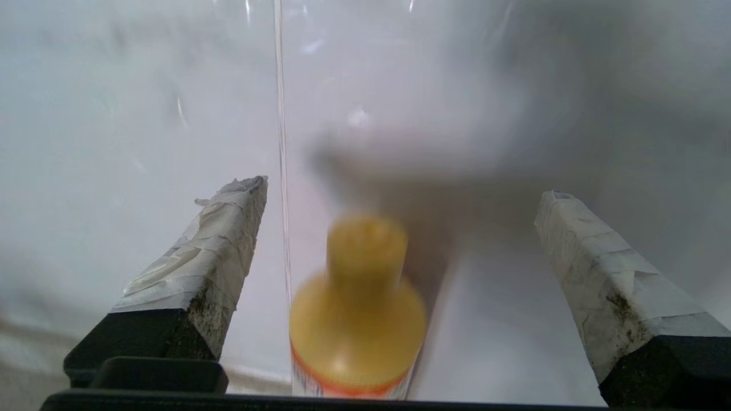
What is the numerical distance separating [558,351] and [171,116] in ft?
0.74

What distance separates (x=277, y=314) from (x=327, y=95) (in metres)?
0.14

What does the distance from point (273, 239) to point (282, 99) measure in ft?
0.25

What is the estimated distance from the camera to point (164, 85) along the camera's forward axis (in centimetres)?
14.9

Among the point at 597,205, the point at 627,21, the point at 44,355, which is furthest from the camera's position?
the point at 44,355

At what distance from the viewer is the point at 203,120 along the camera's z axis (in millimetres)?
153

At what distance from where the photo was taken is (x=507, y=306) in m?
0.19

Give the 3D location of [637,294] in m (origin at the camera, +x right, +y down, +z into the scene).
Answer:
(0.060, 0.019, 0.082)

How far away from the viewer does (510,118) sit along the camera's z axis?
0.13m

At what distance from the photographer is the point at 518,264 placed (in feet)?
0.56

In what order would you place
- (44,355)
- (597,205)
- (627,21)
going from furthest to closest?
1. (44,355)
2. (597,205)
3. (627,21)

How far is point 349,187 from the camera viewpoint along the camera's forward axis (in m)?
0.16

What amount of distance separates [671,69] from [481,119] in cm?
5.8

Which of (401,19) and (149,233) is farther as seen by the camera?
(149,233)

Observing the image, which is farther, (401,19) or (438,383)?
(438,383)

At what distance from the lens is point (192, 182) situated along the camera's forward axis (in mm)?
174

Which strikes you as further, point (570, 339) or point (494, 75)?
point (570, 339)

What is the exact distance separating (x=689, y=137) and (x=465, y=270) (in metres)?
0.10

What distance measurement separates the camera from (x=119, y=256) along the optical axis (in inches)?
8.53

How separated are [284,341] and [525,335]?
0.474ft

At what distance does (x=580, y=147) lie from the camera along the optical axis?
133 mm

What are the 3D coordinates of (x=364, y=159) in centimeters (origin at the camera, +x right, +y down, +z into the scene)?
(-0.1, -2.1, 15.2)

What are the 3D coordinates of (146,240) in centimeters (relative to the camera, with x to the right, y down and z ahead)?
(-12.4, 1.7, 20.5)
